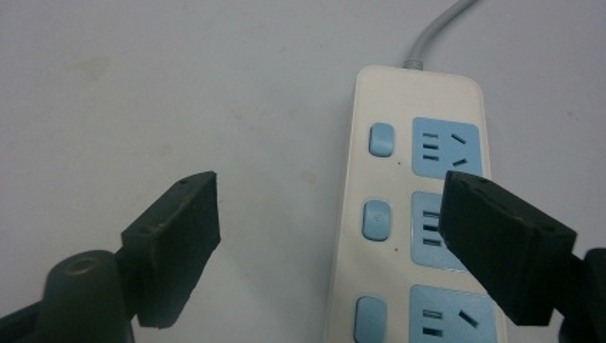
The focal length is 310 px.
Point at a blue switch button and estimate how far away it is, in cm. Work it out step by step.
Location: (382, 130)
Endpoints: (369, 140), (393, 140)
Apparent size = 393 - 369 = 24 px
True size ~ 1.2 cm
Distance from the camera = focal length * true size / apparent size = 310 * 1.2 / 24 = 15.5 cm
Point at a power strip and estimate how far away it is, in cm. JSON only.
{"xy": [406, 297], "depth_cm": 12.7}
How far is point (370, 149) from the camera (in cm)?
15.5
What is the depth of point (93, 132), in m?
0.19
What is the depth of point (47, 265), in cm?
16.1
